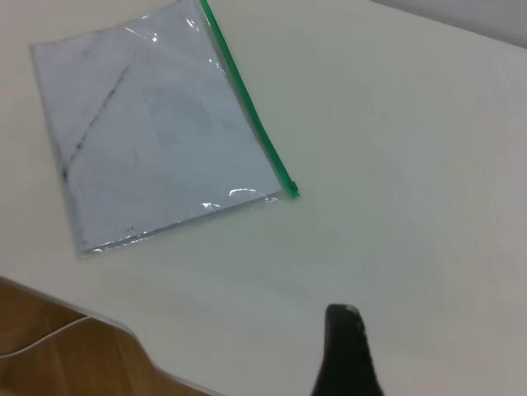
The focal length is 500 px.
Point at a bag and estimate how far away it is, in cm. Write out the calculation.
Location: (157, 140)
Endpoints: (55, 153), (236, 96)
Apparent size = sqrt((236 - 55)**2 + (153 - 96)**2) = 190 px
Physical size ~ 22.1 cm
Depth = focal length * physical size / apparent size = 500 * 22.1 / 190 = 58.2 cm
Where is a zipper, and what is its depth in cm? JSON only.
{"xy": [249, 107], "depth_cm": 61.5}
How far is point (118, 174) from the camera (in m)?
0.549
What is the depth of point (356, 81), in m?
0.655
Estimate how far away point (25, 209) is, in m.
0.519
